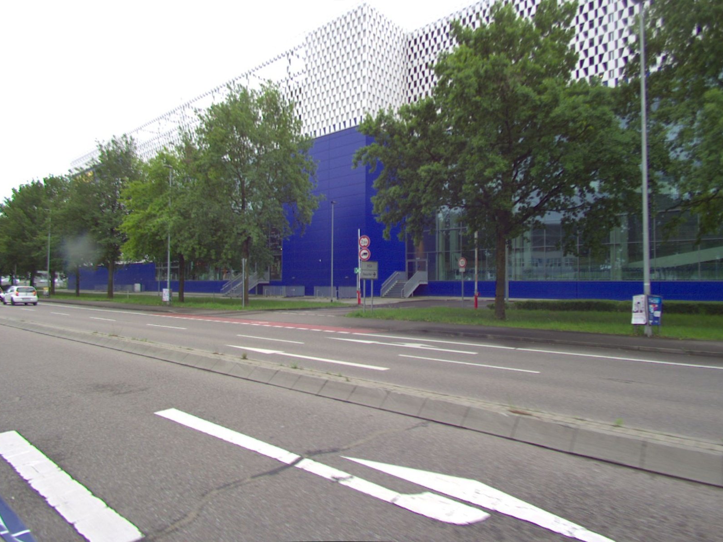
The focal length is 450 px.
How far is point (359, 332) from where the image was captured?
53.0ft

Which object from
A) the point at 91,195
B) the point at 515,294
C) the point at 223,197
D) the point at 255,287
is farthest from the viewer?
the point at 255,287

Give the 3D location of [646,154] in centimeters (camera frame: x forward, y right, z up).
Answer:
(1681, 1032, 410)

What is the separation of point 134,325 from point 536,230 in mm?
20158

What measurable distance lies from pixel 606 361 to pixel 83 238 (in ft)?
168

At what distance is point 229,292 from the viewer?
2051 inches

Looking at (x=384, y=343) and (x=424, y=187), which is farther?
(x=424, y=187)

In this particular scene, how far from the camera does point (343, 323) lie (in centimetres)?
1981

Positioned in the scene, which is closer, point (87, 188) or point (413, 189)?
point (413, 189)

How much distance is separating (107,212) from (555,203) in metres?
43.3

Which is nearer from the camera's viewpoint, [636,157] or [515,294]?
[636,157]

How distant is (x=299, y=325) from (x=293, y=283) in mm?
31674

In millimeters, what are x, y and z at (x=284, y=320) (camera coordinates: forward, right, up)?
(21944, -3747, -2352)

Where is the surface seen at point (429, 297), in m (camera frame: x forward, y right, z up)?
(47.47, 7.12, -2.69)

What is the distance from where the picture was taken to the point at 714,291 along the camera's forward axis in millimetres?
33023

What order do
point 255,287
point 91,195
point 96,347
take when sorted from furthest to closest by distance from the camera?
point 255,287 > point 91,195 > point 96,347

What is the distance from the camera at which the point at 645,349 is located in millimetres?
11940

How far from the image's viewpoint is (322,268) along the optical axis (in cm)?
4758

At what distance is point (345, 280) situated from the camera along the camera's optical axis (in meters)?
45.6

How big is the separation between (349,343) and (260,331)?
15.4 feet

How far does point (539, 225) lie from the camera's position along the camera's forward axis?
2436cm

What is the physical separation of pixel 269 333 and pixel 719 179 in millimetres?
13908

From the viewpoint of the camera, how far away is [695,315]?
67.5ft
